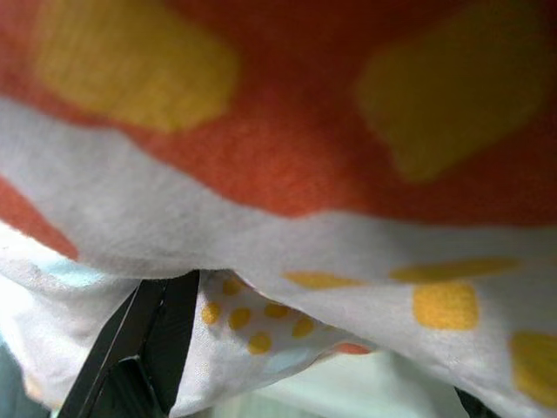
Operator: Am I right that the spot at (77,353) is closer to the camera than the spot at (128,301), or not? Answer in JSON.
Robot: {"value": false}
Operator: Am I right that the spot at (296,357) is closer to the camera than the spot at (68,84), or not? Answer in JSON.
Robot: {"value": false}
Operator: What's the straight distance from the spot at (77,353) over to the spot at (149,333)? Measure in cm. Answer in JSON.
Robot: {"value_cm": 6.5}
